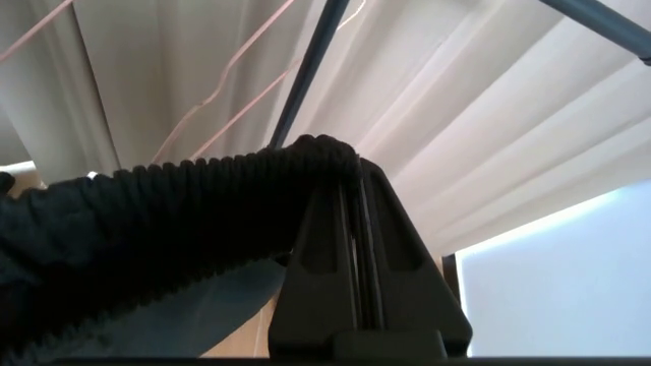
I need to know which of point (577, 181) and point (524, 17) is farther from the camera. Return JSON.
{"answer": "point (577, 181)"}
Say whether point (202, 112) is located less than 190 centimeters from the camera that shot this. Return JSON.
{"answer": true}
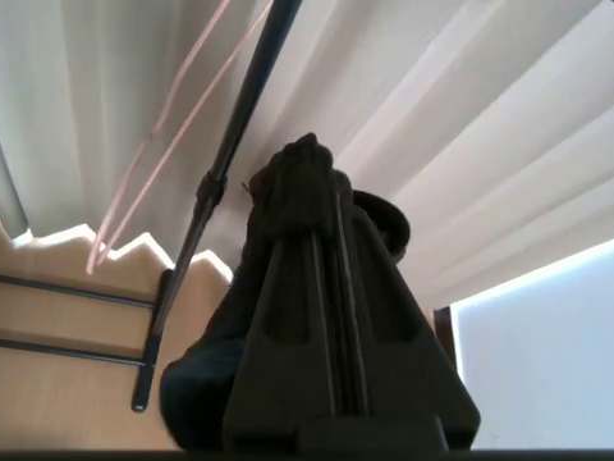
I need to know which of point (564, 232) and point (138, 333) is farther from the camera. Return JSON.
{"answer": "point (138, 333)"}
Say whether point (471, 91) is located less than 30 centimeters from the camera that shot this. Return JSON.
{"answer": false}
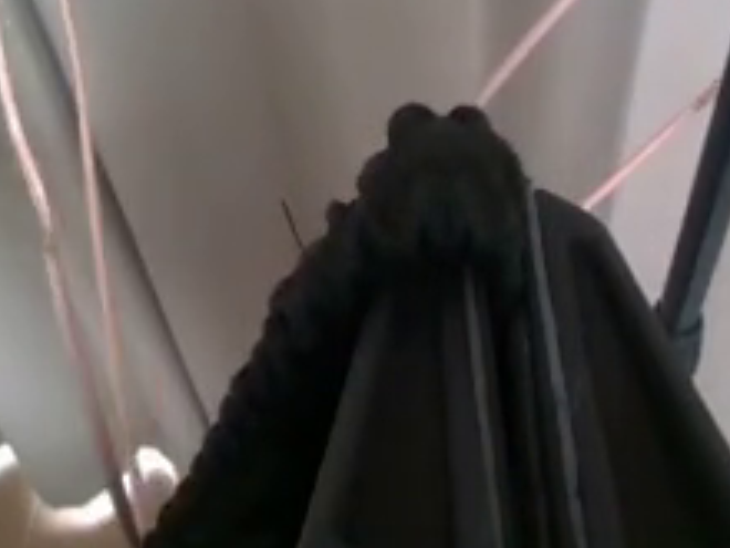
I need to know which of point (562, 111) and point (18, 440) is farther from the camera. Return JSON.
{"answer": "point (18, 440)"}
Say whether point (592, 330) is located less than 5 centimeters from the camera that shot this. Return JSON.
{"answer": false}
